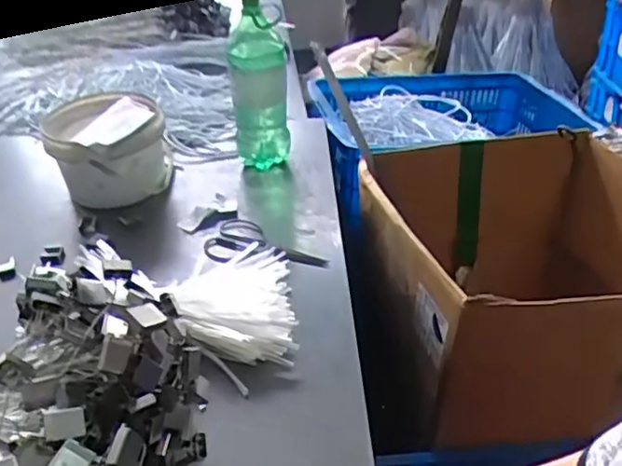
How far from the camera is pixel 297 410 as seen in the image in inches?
28.41

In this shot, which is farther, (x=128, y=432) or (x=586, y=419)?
(x=586, y=419)

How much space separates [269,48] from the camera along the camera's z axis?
2.843ft

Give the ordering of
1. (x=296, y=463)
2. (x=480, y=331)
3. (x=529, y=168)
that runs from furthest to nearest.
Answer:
(x=529, y=168), (x=480, y=331), (x=296, y=463)

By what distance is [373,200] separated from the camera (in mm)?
1002

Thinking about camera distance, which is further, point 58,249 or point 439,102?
point 439,102

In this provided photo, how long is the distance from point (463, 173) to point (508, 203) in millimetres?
126

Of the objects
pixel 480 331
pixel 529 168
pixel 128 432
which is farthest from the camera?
pixel 529 168

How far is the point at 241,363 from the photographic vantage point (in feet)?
2.53

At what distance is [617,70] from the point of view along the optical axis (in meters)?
1.56

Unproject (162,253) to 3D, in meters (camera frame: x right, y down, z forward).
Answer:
(-0.230, 0.033, 0.966)

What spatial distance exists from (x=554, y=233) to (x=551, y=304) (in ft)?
1.35

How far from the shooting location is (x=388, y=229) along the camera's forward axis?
95.4cm

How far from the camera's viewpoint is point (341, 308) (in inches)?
32.52

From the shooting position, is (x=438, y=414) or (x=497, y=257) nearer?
(x=438, y=414)

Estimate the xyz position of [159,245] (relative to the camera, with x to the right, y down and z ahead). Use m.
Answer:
(-0.234, 0.019, 0.964)

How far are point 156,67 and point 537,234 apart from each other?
78.5 centimetres

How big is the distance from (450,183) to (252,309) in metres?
0.52

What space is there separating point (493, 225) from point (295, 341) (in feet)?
1.97

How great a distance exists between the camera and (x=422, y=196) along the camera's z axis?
3.767 feet

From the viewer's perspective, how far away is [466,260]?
1.29 metres

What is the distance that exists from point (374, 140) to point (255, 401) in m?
0.67

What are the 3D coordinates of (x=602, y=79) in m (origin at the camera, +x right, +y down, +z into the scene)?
(0.766, -0.403, 1.635)
